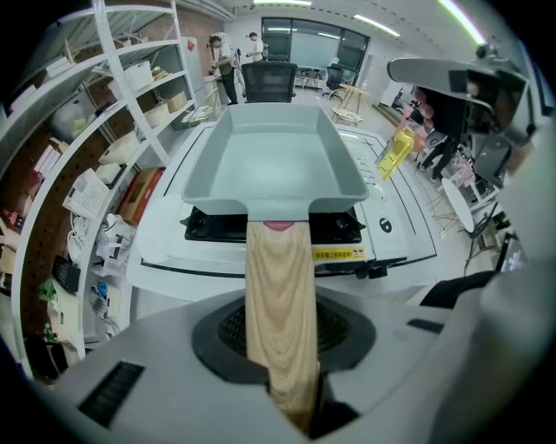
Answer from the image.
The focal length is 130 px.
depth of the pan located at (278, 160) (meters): 0.139
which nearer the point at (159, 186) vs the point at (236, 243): point at (236, 243)
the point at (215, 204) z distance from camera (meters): 0.102
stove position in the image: (343, 228)
